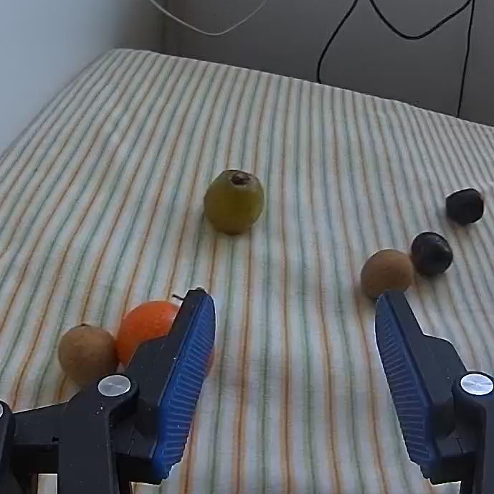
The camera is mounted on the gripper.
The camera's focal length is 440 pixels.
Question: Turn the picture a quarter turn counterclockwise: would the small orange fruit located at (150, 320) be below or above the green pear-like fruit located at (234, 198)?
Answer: Below

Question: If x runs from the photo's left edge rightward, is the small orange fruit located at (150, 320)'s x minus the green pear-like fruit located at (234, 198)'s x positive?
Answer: No

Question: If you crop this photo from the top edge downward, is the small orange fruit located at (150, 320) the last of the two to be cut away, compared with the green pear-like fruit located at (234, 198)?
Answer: Yes

